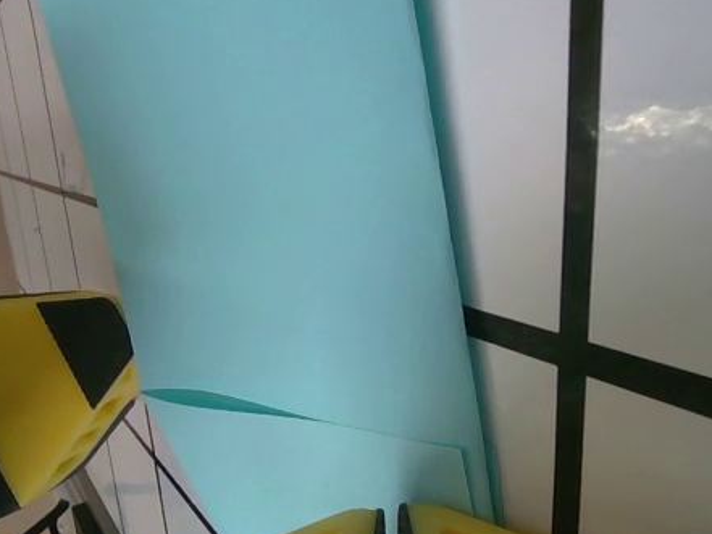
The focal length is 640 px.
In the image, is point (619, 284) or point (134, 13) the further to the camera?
point (134, 13)

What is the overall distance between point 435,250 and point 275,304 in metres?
0.037

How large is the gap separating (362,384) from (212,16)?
64 mm

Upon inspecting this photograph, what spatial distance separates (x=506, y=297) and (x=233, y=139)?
0.183ft

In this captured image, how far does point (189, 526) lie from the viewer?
0.229m

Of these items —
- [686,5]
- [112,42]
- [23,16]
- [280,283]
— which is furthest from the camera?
[23,16]

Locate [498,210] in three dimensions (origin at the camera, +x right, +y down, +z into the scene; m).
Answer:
(0.017, -0.007, 0.076)

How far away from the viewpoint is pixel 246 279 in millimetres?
115

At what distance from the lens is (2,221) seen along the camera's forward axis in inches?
23.48

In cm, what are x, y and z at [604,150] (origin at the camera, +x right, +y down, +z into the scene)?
(2.5, -1.2, 6.3)

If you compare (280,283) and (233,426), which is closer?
(280,283)

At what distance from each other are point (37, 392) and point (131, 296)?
0.118 feet

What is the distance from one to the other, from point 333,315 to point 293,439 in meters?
0.031

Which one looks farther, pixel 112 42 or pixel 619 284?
pixel 112 42

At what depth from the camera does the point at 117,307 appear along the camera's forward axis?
15.7 centimetres

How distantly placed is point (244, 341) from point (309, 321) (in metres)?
0.021

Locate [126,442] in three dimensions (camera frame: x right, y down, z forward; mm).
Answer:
(-108, 83, 301)

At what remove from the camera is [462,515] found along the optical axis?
8.3 centimetres

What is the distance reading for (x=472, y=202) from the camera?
0.080 meters

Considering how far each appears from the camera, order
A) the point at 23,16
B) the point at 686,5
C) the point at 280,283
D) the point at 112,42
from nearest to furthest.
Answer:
1. the point at 686,5
2. the point at 280,283
3. the point at 112,42
4. the point at 23,16

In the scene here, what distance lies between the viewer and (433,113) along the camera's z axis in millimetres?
83

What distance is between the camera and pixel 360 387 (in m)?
0.098

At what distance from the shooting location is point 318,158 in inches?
3.71
